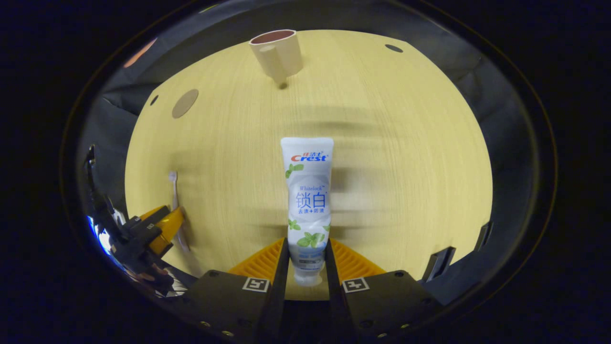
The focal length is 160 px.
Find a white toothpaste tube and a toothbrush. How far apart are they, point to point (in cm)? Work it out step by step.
White toothpaste tube: pixel (306, 152), depth ≈ 11.6 cm
Toothbrush: pixel (173, 176), depth ≈ 20.5 cm
Gap across the image ≈ 23.2 cm
Depth gap = 20.5 - 11.6 = 8.9 cm
Straight-line distance = √(gap across the image² + depth gap²) = √(23.2² + 8.9²) = 24.8 cm
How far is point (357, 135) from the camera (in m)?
0.17
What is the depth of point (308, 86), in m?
0.19
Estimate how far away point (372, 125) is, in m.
0.17
